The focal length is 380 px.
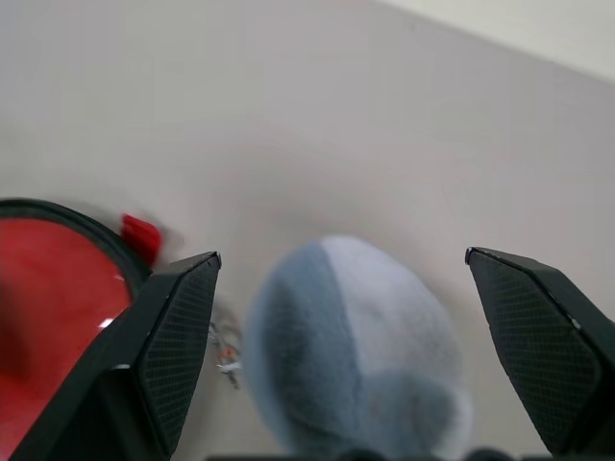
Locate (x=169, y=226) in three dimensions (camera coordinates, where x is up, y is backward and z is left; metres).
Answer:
(0.002, -0.182, 0.064)

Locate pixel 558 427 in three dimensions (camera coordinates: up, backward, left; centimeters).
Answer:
(-3.6, -6.9, -4.7)

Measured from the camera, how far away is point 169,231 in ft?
0.59

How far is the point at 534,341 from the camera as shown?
75 mm

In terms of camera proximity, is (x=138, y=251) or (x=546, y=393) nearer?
(x=546, y=393)

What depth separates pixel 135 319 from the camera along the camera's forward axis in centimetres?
6.8

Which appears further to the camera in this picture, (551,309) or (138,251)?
(138,251)

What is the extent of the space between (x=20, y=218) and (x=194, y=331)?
0.499 feet

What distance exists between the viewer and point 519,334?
8.0 cm

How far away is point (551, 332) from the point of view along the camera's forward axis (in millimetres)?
70

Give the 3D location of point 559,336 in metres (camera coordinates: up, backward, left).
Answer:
(-0.019, -0.068, -0.047)

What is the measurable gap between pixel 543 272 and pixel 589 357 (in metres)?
0.02

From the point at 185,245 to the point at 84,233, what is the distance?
0.165ft

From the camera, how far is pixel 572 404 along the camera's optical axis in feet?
0.21

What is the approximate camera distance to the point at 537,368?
7.4 cm

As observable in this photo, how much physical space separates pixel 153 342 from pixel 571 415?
73 mm

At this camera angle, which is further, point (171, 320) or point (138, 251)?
point (138, 251)

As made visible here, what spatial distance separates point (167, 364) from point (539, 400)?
0.07 m

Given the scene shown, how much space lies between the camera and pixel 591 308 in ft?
0.23

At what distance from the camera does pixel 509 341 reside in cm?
8.4
